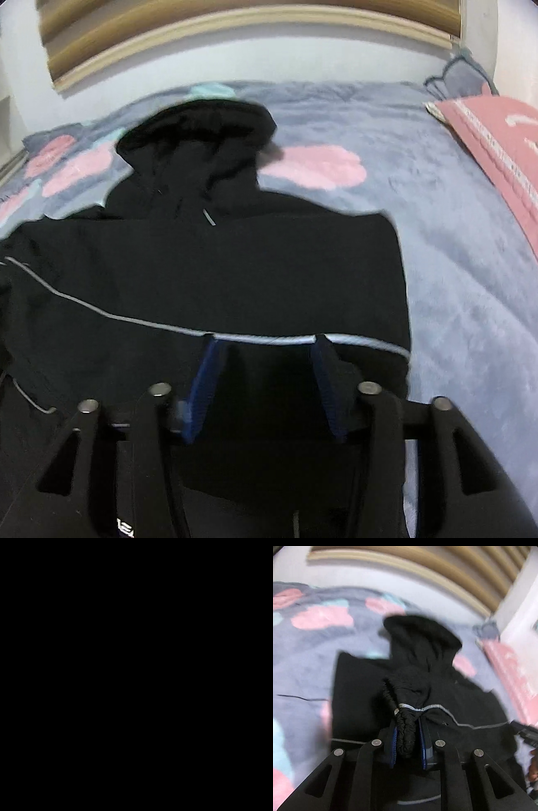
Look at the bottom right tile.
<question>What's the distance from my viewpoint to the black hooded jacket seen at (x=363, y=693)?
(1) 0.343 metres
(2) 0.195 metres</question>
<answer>2</answer>
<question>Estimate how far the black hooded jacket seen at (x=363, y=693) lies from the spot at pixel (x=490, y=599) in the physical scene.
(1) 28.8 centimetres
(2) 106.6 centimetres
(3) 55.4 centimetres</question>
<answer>2</answer>
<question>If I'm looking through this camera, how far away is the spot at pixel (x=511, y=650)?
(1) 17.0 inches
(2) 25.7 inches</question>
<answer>2</answer>
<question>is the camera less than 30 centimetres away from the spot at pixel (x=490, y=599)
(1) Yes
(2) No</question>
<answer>2</answer>
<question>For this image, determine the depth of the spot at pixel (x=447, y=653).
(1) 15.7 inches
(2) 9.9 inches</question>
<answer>1</answer>
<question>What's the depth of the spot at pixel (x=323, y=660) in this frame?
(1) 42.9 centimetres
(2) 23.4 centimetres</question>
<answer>2</answer>
